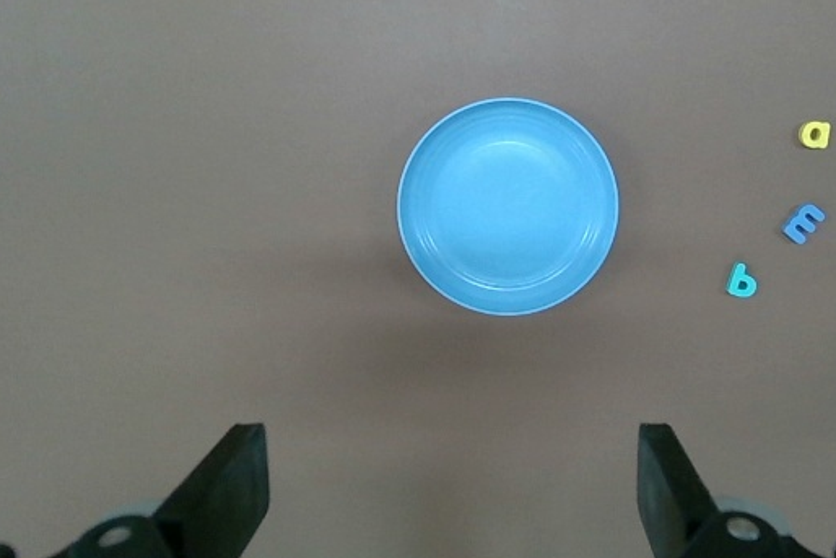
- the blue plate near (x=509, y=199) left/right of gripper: right
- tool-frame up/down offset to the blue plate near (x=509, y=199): up 2.5cm
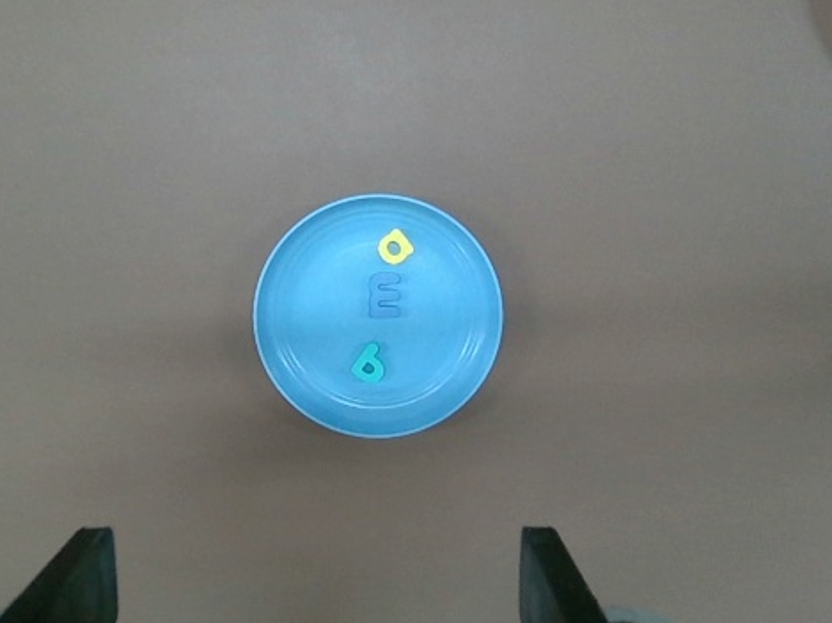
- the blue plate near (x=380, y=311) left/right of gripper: right
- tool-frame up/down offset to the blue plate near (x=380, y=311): up 0.4cm
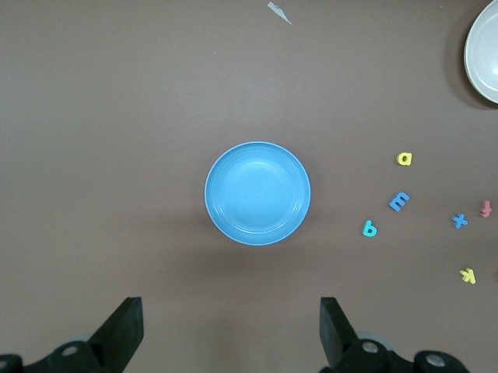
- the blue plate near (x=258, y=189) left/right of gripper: right
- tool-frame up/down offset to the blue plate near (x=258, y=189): up 2.5cm
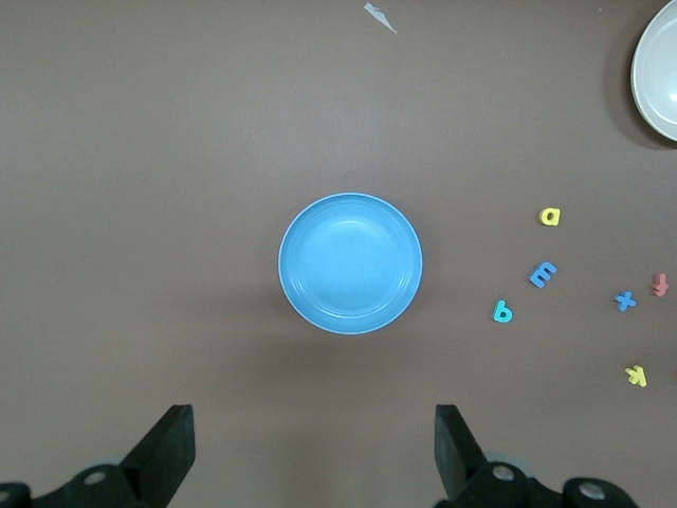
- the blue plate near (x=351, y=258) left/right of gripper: right
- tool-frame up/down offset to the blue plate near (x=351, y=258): up 2.5cm
